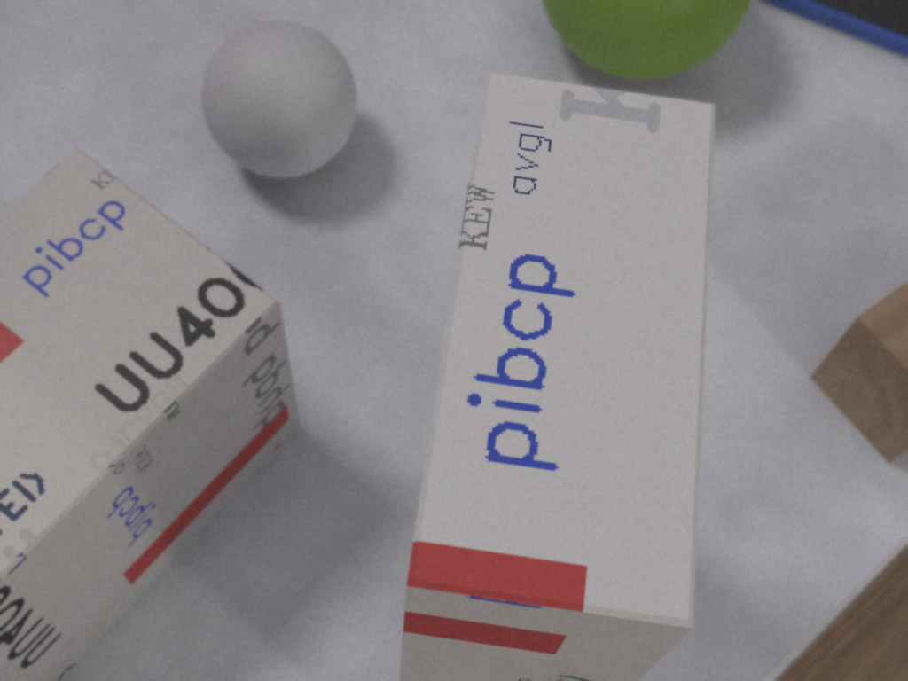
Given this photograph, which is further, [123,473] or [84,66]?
[84,66]

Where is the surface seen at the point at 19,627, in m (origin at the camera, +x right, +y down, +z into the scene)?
(-0.098, 0.065, 0.264)

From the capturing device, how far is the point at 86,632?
0.30 metres

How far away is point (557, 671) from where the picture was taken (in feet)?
0.60

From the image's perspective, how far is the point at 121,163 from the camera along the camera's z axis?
37.8 cm

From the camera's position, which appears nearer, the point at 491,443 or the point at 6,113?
the point at 491,443

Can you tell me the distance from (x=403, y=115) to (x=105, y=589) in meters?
0.18

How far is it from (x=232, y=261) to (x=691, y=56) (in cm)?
15.9

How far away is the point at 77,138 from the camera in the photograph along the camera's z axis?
0.38 metres

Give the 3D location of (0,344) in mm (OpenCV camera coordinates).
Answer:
(-102, 1, 263)

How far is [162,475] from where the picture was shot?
27.8 centimetres

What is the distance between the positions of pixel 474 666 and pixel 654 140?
88 mm

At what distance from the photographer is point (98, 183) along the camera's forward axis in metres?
0.28

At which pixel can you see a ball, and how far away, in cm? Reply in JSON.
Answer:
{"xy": [279, 98], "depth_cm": 34.0}

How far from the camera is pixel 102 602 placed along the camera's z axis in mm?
296

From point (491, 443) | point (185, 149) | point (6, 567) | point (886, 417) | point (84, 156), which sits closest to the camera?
point (491, 443)

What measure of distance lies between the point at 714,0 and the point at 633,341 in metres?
0.23

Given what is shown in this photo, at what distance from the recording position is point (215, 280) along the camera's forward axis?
0.27 metres
